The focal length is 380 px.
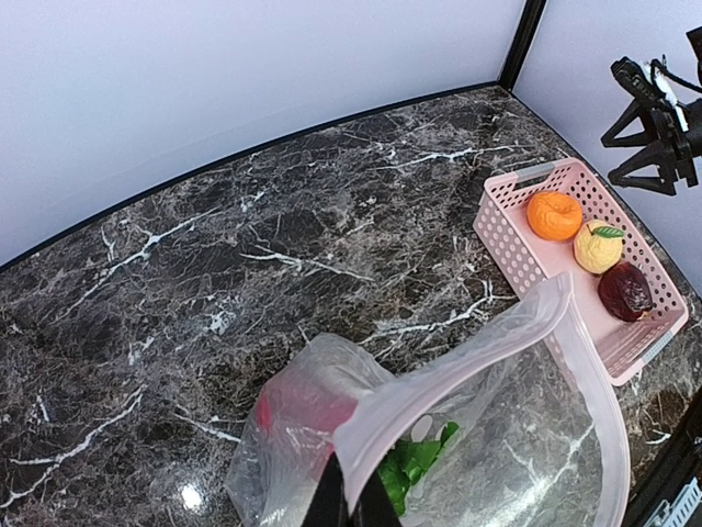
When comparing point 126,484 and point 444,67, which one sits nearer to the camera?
point 126,484

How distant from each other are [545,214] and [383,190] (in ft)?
0.771

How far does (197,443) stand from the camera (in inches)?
13.72

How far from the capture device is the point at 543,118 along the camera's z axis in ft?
2.417

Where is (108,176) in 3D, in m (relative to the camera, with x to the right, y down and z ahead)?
(-0.352, -0.134, 0.481)

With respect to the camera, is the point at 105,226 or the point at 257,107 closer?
the point at 105,226

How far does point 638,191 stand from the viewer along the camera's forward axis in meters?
0.585

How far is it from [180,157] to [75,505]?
506mm

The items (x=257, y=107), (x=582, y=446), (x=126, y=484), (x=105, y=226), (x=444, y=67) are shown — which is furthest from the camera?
(x=444, y=67)

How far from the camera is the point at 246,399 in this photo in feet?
1.237

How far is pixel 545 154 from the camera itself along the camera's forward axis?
0.611 m

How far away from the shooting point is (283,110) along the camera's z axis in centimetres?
57.2

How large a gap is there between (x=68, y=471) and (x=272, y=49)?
609 millimetres

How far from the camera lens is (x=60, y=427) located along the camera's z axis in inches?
13.20

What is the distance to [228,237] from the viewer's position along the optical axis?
1.576ft

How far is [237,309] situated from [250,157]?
254mm

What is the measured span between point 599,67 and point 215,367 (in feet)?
2.734

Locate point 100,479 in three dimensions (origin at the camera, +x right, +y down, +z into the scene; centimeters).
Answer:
(-26.9, 23.9, 31.3)

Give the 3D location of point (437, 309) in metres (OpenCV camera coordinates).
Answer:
(0.115, 0.053, 0.442)

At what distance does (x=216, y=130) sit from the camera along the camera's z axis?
1.750ft

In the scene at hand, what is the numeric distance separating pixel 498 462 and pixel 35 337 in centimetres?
59.7

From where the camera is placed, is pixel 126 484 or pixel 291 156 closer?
pixel 126 484

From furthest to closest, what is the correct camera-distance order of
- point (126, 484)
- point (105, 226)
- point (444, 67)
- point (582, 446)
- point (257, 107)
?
point (444, 67)
point (257, 107)
point (105, 226)
point (582, 446)
point (126, 484)
